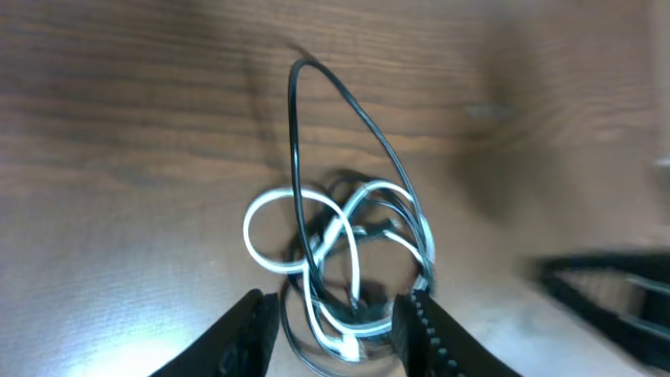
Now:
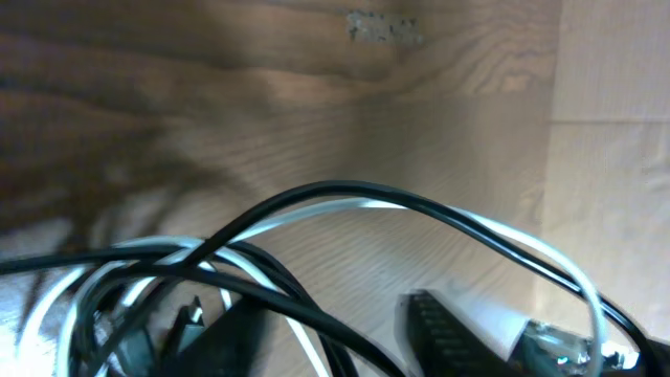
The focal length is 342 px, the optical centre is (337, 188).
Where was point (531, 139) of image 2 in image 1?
[638, 183]
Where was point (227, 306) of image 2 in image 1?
[412, 251]
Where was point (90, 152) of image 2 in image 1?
[369, 170]
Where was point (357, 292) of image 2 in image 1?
[480, 271]
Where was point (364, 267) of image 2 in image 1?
[484, 255]
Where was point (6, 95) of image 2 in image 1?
[351, 150]
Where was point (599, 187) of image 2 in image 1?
out of view
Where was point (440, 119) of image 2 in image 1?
[534, 163]
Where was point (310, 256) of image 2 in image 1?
[451, 237]
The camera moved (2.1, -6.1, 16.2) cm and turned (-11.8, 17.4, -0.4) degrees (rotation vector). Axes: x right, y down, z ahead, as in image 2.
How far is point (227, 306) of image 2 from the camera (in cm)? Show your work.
Match in image 1: (412, 251)
Lens distortion: small
With the camera's turn undone = (412, 251) rotated by (11.8, -17.4, 0.4) degrees = (306, 179)
Disparity in y = 179 − 306 = -127 px
Pixels from centre = 179 − 188 = -9 px
Depth = (focal length × move down − pixels from centre × move ahead) ÷ disparity = (342 × (-6.1) − (-9) × 16.2) ÷ (-127) = (-2086.2 − (-145.8)) ÷ (-127) = -1940.4 ÷ (-127) = 15.3 cm
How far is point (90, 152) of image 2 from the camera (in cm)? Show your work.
Match in image 1: (369, 170)
Lens distortion: small
With the camera's turn undone = (369, 170) rotated by (11.8, -17.4, 0.4) degrees = (263, 96)
Disparity in x = 263 − 90 = 173 px
Pixels from centre = 263 − 337 = -74 px
Depth = (focal length × move right − pixels from centre × move ahead) ÷ disparity = (342 × 2.1 − (-74) × 16.2) ÷ 173 = (718.2 − (-1198.8)) ÷ 173 = 1917 ÷ 173 = 11.1 cm
